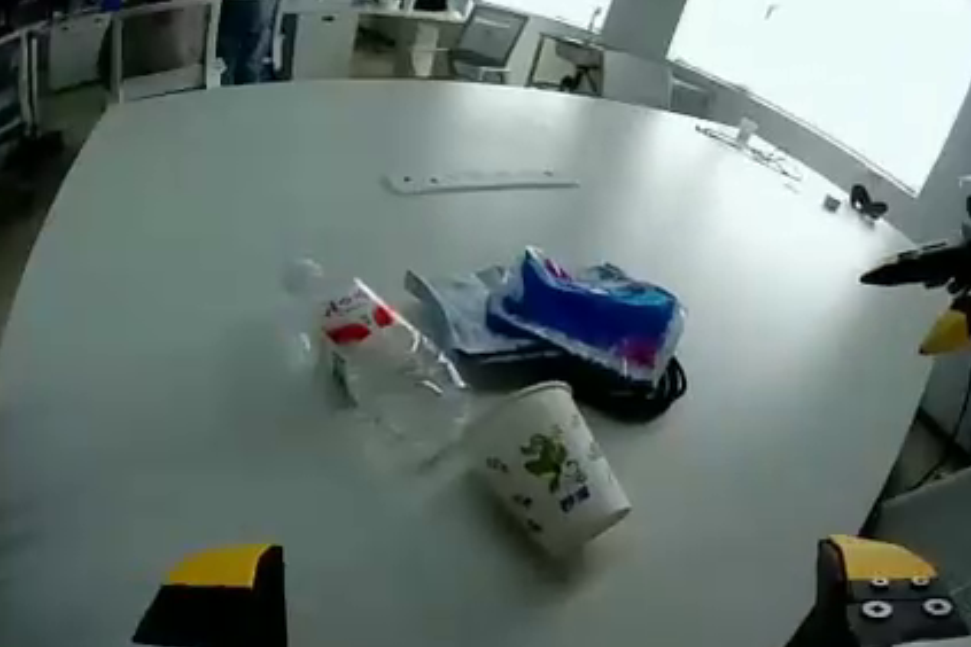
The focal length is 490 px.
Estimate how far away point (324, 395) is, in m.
0.293
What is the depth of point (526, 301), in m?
0.369
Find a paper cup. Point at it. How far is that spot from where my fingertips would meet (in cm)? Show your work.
Where the fingertips would meet: pixel (541, 523), depth: about 12.4 cm
Paper cup: pixel (540, 457), depth: about 24.4 cm
Ahead = object depth - fingertip depth = 24.4 - 12.4 = 12.0 cm
Right of the fingertips: about -0.3 cm
Down from the fingertips: about 1.2 cm
Straight-line distance = sqrt(ahead^2 + right^2 + down^2) = sqrt(12.0^2 + (-0.3)^2 + 1.2^2) = 12.1 cm
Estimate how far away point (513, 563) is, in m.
0.246
